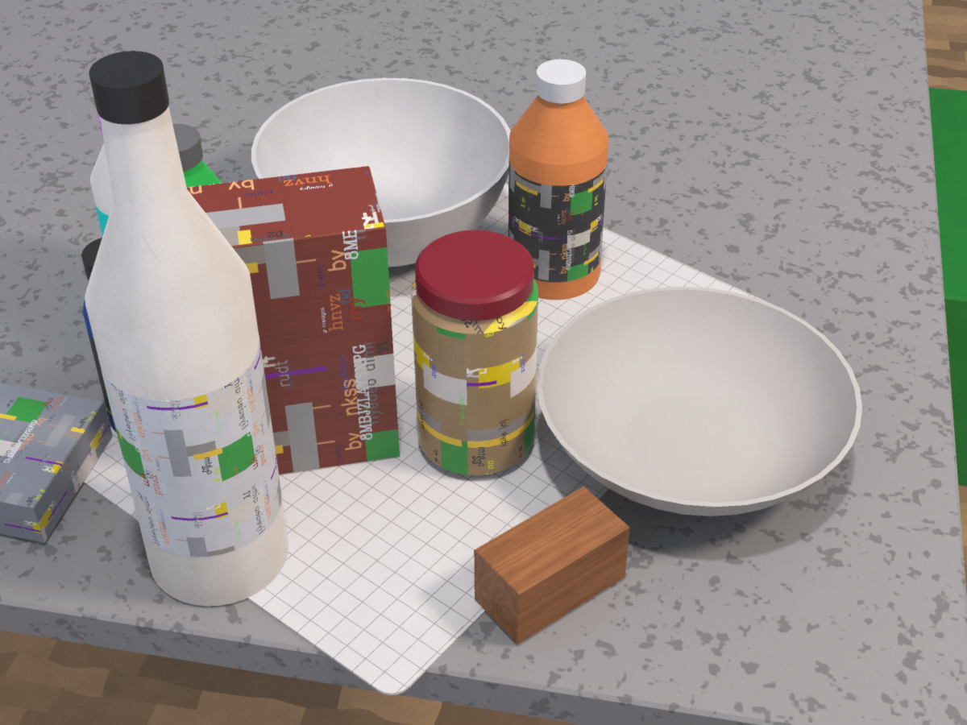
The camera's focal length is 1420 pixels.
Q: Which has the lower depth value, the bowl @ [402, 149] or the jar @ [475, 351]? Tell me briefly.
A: I'd say the jar.
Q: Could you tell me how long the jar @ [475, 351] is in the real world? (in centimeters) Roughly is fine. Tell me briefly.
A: 14 centimetres.
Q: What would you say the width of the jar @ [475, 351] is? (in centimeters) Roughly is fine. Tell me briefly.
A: Probably around 7 centimetres.
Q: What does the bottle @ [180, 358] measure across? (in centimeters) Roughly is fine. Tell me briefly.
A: Approximately 7 centimetres.
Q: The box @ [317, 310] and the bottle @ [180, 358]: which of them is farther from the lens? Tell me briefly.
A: It would be the box.
